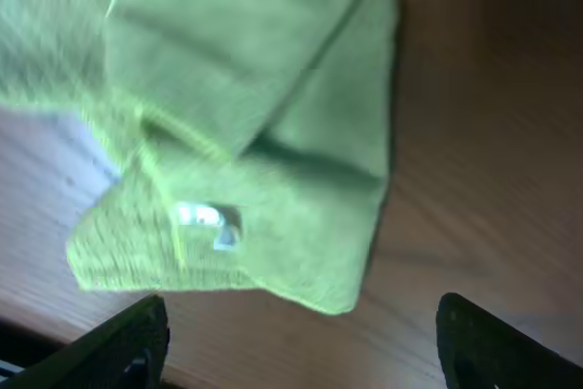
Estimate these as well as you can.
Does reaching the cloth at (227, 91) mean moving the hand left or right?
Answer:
Left
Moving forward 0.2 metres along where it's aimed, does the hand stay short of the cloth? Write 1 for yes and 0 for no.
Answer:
0
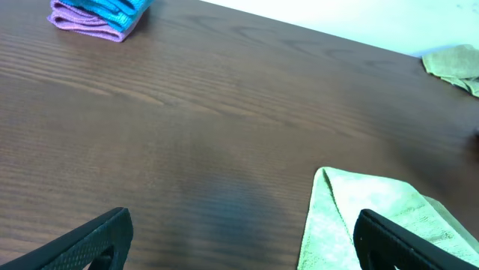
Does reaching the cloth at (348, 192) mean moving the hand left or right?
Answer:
Right
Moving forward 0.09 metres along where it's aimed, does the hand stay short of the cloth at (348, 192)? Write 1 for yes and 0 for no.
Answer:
1
